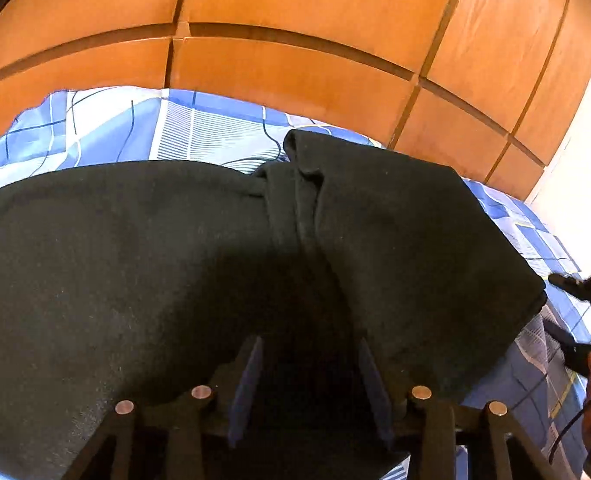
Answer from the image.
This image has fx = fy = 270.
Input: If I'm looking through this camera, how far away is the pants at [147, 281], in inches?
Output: 5.4 inches
